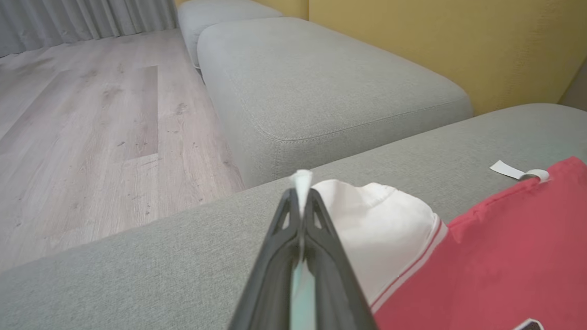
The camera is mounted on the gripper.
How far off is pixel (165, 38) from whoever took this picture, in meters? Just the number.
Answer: 2.553
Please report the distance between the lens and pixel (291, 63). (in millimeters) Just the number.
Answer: 681
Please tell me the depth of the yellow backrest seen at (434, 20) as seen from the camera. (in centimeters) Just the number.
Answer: 70.2
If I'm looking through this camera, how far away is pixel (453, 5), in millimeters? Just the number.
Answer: 642
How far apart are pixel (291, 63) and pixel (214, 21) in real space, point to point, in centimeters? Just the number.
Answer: 89.9
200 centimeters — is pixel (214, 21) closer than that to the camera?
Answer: yes
